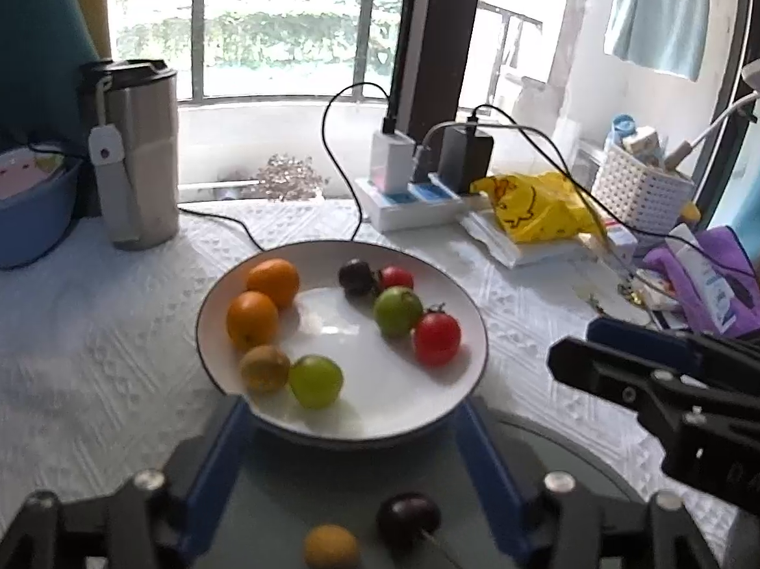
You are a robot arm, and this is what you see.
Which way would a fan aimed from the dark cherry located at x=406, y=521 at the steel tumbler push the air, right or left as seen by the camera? left
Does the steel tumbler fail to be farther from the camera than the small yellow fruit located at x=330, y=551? no
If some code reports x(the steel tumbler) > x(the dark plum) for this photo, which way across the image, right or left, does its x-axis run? left
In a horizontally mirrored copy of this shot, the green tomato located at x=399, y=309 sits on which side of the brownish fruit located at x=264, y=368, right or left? left
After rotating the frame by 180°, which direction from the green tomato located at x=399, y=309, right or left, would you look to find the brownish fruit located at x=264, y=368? right
